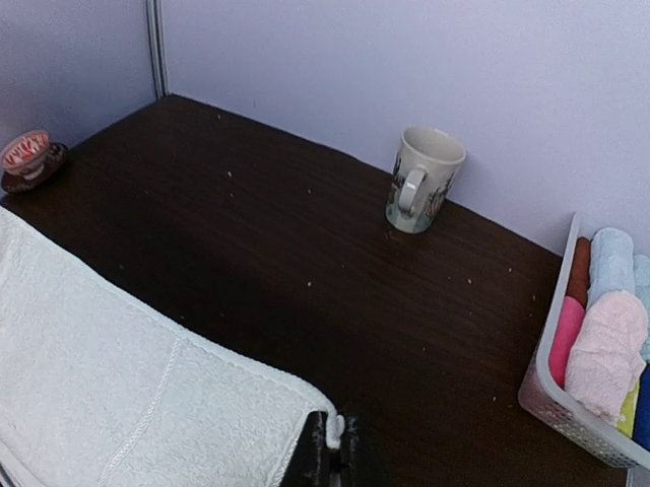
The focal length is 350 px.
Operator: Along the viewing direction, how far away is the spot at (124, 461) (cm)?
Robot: Depth: 12.2 cm.
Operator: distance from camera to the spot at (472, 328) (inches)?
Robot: It's about 15.9 in away.
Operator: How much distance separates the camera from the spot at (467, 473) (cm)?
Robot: It's roughly 28.0 cm from the lens.
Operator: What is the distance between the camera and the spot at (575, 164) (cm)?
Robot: About 41.7 cm.
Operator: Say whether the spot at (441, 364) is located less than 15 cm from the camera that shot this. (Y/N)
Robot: N
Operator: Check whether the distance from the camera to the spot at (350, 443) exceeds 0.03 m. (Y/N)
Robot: Y
